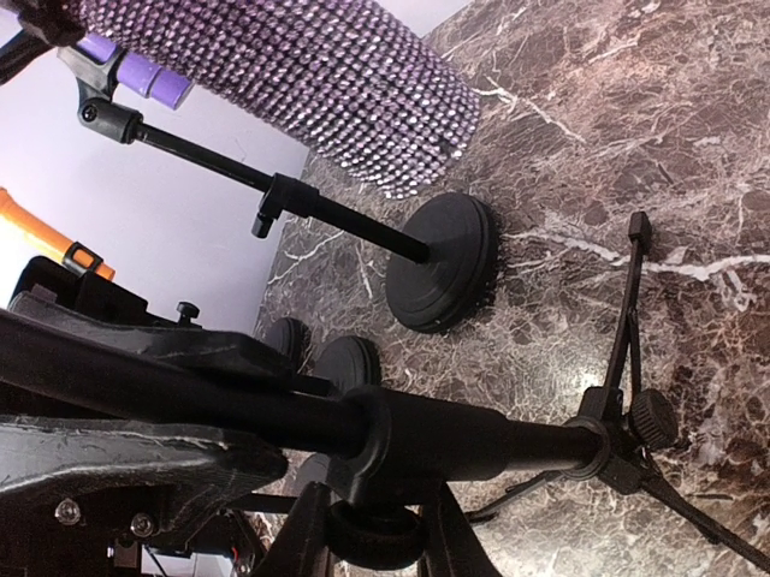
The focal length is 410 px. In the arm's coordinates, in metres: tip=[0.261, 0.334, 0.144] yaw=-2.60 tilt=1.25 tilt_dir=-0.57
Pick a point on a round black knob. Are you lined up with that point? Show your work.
Round black knob: pixel (653, 417)
Spot straight below the gripper: (375, 498)
Gap right in the picture ≈ 0.046 m
Gap up in the picture ≈ 0.018 m
Picture right, in the arm's axes = (cos(yaw), sin(yaw)) = (cos(-2.60), sin(-2.60)) = (-0.857, -0.516)
Picture up, in the arm's axes = (-sin(yaw), cos(yaw)) = (0.516, -0.857)
Move = gap right * picture right + gap up * picture up = 0.046 * (-0.857, -0.516) + 0.018 * (0.516, -0.857) = (-0.030, -0.039) m
New position = tip + move = (0.261, 0.334) + (-0.030, -0.039) = (0.231, 0.295) m
Length of the move = sqrt((-0.030)^2 + (-0.039)^2) = 0.049 m
Lined up (within 0.02 m)? 0.049 >= 0.02, so no
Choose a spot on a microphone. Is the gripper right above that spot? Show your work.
Microphone: pixel (330, 71)
Spot straight below the gripper: (375, 498)
Gap right in the picture ≈ 0.051 m (as if seen from straight overhead; perspective puts the point's pixel left of the landing spot)
Gap up in the picture ≈ 0.066 m
Picture right, in the arm's axes = (cos(yaw), sin(yaw)) = (cos(-2.60), sin(-2.60)) = (-0.857, -0.516)
Picture up, in the arm's axes = (-sin(yaw), cos(yaw)) = (0.516, -0.857)
Move = gap right * picture right + gap up * picture up = 0.051 * (-0.857, -0.516) + 0.066 * (0.516, -0.857) = (-0.010, -0.083) m
New position = tip + move = (0.261, 0.334) + (-0.010, -0.083) = (0.251, 0.251) m
Length of the move = sqrt((-0.010)^2 + (-0.083)^2) = 0.084 m
Lined up (within 0.02 m)? 0.084 >= 0.02, so no
